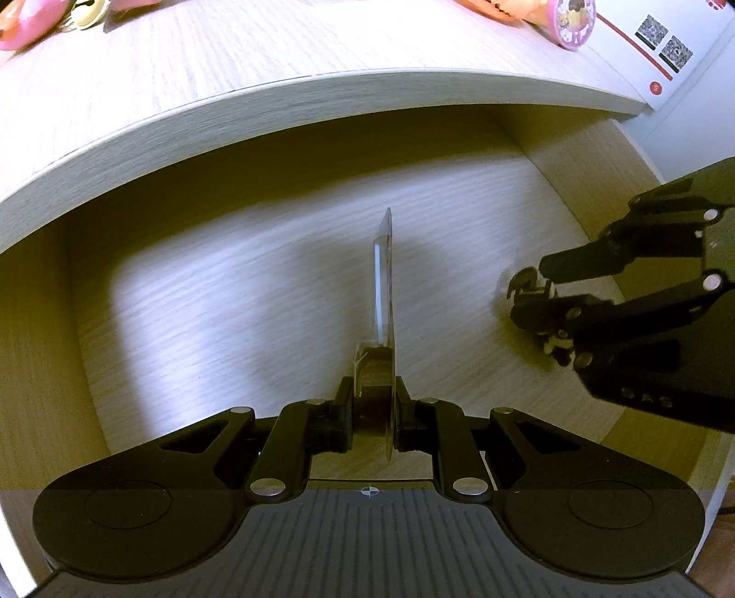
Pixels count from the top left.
Question: Pixel 398,404 — depth?
Answer: 113 millimeters

Question: Checking: how far is pixel 320,365 from my camera right now?
Answer: 165 millimeters

Question: Is pixel 428,203 nearer to the camera than pixel 202,308, or the other way round?
Answer: pixel 202,308

Question: Q: distance between pixel 428,203 and pixel 202,308?
Answer: 151 millimeters

Question: What's the depth to pixel 614,65?
Answer: 180 millimeters

